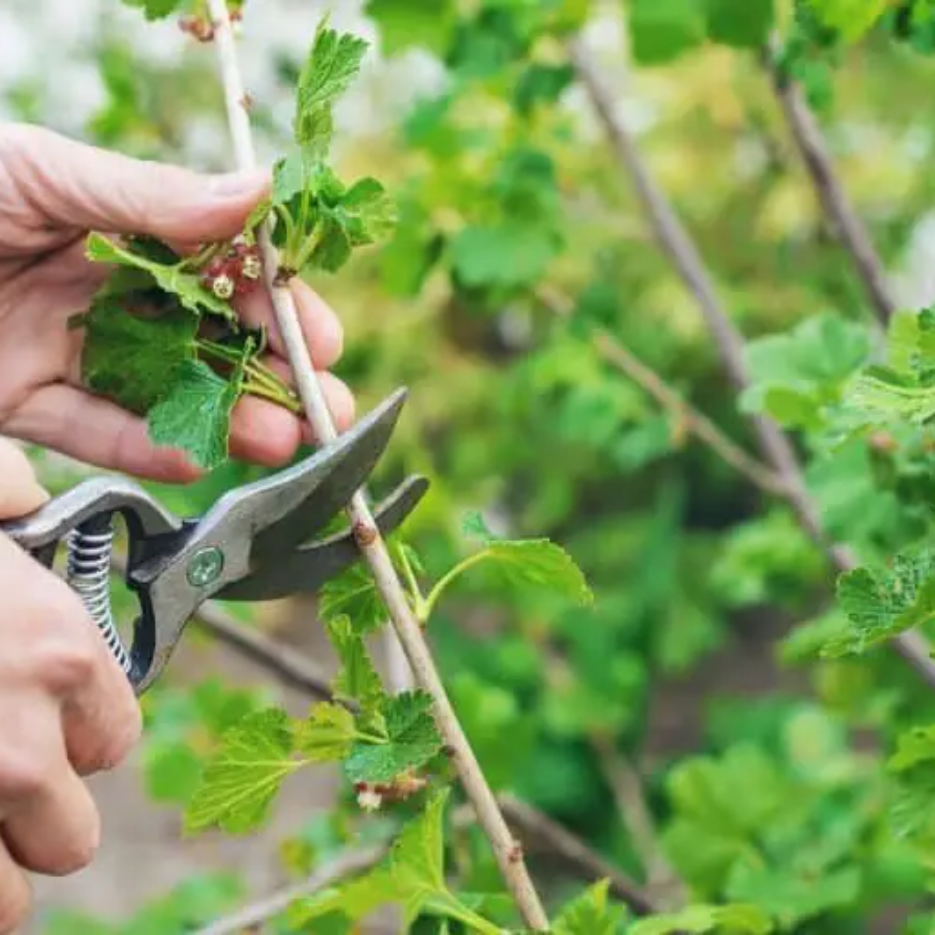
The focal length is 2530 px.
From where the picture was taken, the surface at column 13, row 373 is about 74.1 cm away.
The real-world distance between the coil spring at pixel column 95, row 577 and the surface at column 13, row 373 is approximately 13.5 cm.
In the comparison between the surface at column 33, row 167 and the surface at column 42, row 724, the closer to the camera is the surface at column 42, row 724.
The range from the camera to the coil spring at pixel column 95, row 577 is 62.6 cm.
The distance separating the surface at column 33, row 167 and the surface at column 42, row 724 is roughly 18.8 cm.
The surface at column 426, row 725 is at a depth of 61.7 cm.
